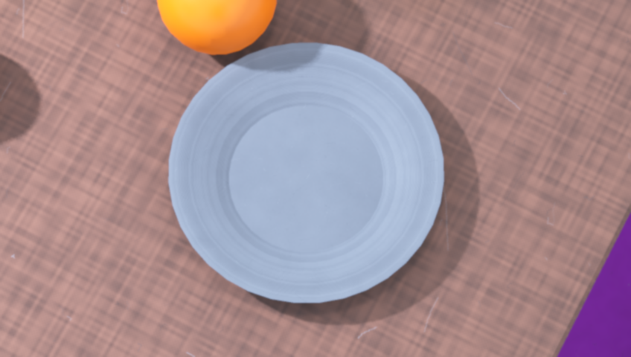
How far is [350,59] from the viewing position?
152.4 centimetres

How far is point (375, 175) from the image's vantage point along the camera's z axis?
151.3cm

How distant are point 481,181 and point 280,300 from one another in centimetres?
15.4

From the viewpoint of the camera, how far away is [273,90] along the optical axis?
1.526m

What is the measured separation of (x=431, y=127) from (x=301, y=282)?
0.131 m

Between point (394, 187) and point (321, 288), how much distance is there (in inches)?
3.32

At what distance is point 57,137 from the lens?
1525 millimetres

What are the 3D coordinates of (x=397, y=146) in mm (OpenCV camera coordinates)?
(52, -20, 1514)

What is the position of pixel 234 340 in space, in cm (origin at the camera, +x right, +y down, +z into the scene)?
(-5.1, 10.1, 148.2)

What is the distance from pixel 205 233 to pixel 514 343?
0.674 ft

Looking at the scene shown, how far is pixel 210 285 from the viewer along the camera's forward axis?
4.900 feet

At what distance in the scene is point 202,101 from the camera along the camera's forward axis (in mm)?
1514

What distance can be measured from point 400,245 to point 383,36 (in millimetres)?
149

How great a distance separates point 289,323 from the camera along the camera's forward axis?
1.486m

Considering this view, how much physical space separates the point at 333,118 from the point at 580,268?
184 mm

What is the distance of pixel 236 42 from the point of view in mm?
1502

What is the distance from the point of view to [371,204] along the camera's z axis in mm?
1507

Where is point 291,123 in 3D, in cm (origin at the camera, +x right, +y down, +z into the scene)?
(-1.6, -3.5, 152.4)
